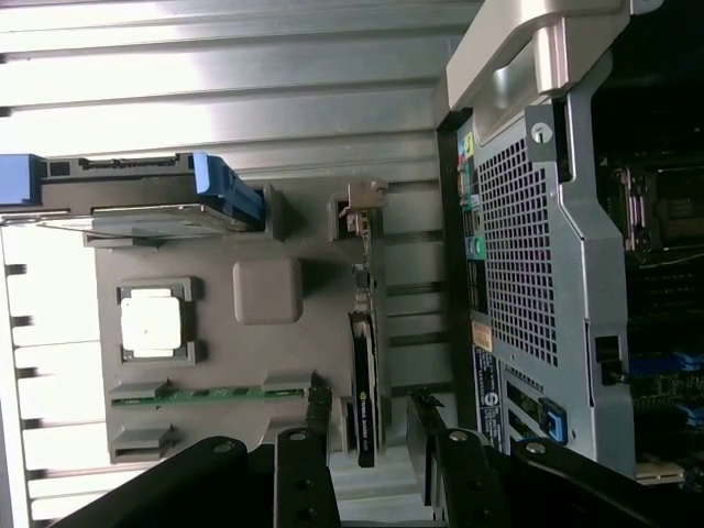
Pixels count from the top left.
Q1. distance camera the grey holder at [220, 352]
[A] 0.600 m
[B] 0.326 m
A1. [B]

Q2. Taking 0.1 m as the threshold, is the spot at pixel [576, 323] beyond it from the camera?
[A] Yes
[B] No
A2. [A]

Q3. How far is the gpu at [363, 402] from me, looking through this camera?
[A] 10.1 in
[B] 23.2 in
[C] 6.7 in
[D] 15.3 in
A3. [A]

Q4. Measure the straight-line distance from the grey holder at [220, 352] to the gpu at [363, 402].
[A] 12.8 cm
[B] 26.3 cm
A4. [A]

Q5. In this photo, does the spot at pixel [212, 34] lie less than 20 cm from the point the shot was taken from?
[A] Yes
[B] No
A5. [B]

